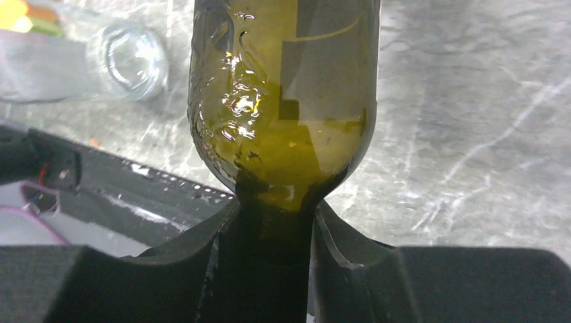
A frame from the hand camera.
Need to know how much deeper pixel (32,96) is than pixel (127,297). I need it in cm. Round it. Leave out the unit. Answer: 21
how far between pixel (182,38) and pixel (127,297)
I need it in cm. Round it. Leave out the unit. Answer: 34
How far off is pixel (52,65) from whoever took this picture? I need it in cm. Round it. Leave out the unit. Answer: 27
Can you tell if pixel (182,38) is more than 18cm away from the camera? (yes/no) Answer: yes
Please tell me the depth of pixel (76,58) as seen from the camera. I need it in cm. Round it. Leave out the unit. Answer: 31
